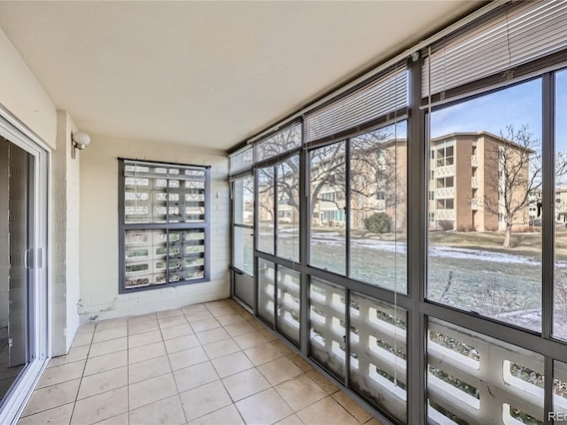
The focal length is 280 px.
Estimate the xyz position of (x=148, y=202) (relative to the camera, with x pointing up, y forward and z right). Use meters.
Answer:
(0.16, 4.16, -1.98)

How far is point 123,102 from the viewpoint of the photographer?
8.80 feet

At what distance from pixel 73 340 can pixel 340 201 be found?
340 centimetres

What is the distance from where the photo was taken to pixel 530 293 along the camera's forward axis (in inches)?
49.6

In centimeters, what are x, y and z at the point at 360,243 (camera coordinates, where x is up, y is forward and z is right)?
(-25, 220, 62)

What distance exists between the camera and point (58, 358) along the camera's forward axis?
2.88m

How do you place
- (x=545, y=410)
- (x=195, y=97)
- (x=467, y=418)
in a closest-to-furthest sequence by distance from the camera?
(x=545, y=410)
(x=467, y=418)
(x=195, y=97)

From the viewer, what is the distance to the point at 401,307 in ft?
5.96

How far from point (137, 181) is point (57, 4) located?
113 inches

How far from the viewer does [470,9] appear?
4.49 ft

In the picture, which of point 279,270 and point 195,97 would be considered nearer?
point 195,97

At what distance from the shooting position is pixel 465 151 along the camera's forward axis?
1.51m

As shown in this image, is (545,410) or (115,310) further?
(115,310)

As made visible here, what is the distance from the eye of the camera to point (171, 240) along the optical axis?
14.2ft

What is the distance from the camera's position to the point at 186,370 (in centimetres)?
262

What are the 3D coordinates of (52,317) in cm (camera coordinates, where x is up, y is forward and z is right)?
(-106, 289, -233)

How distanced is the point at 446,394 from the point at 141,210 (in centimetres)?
409

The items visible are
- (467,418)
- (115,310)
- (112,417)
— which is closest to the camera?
(467,418)

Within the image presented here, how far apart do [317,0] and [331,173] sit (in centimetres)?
137

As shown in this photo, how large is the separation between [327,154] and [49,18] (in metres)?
2.00

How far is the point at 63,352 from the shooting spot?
2947mm

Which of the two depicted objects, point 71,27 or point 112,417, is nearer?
point 71,27

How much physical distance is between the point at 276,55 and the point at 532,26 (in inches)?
52.5
